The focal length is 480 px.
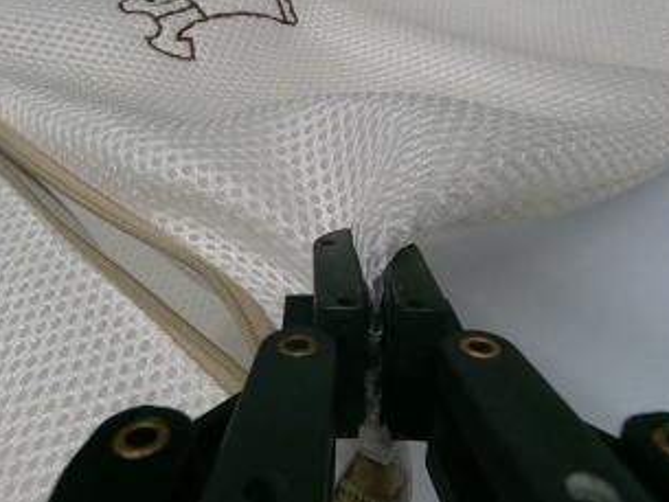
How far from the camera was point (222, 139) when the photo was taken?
14.3 cm

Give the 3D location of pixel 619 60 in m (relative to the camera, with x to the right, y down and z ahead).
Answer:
(0.123, -0.082, 0.209)

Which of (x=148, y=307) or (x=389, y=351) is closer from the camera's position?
(x=389, y=351)

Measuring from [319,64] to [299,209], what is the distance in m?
0.116

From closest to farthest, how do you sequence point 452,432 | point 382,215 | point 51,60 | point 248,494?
point 248,494
point 452,432
point 382,215
point 51,60

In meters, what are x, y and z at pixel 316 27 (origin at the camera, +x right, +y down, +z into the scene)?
(-0.008, -0.106, 0.225)

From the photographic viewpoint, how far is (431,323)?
0.077 metres

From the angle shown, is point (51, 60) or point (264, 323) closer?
point (264, 323)

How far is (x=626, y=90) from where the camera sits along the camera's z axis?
0.547 ft

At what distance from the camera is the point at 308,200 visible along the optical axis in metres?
0.125

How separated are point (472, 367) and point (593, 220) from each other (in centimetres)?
13.8

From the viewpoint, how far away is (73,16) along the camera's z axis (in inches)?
8.00

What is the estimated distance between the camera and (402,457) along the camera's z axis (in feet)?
0.285

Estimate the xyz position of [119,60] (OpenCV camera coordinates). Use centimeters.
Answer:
(-9.1, -8.1, 19.9)

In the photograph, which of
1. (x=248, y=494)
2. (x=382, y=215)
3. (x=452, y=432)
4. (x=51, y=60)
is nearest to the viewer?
(x=248, y=494)

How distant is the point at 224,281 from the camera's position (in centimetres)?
12.5

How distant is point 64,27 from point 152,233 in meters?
0.125

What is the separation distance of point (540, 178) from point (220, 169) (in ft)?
0.272

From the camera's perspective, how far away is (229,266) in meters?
0.126

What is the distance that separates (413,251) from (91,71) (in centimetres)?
16.9

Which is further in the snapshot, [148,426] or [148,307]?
[148,307]

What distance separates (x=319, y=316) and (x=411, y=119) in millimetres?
68

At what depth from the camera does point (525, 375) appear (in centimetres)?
6.4
